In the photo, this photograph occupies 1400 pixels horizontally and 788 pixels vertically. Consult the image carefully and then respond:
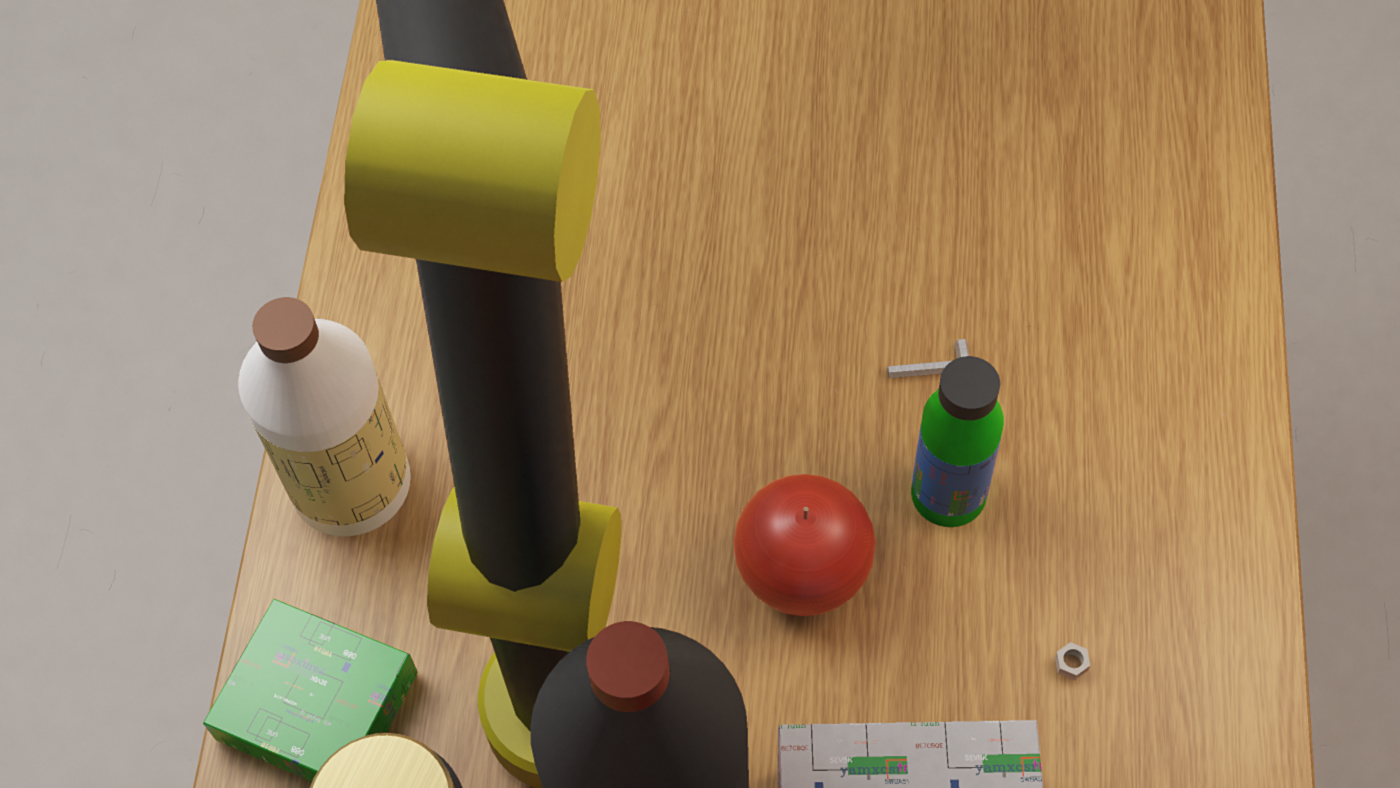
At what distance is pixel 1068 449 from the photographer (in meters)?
1.104

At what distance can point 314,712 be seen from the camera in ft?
3.321

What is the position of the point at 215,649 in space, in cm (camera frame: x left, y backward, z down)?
(43.4, -175.5, 22.9)

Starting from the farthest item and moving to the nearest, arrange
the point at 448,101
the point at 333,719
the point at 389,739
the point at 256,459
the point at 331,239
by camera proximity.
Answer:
the point at 256,459 → the point at 331,239 → the point at 333,719 → the point at 389,739 → the point at 448,101

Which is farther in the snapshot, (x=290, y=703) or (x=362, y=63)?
(x=362, y=63)

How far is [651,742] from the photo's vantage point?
744 mm

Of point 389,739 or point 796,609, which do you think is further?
point 796,609

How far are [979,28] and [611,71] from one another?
0.236m

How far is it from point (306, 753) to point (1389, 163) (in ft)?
4.525

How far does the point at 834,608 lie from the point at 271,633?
0.297m

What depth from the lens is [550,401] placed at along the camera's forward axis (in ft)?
2.437

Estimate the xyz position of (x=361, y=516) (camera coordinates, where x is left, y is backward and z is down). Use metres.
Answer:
(0.186, -1.074, 0.067)

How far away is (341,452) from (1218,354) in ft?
1.645

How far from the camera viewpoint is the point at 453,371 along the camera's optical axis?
0.721 metres

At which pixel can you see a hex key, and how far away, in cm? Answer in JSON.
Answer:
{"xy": [927, 367], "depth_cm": 112.4}

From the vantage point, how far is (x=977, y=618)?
3.470 ft

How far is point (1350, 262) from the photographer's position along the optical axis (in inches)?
75.34

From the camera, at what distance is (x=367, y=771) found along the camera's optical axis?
908mm
